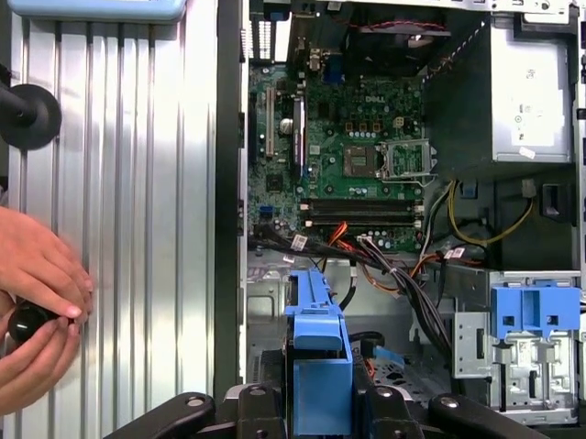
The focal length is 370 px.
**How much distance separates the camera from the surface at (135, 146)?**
475mm

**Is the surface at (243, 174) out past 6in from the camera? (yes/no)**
yes

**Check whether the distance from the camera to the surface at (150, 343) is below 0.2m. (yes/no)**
no

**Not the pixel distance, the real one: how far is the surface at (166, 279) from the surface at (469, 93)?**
421mm

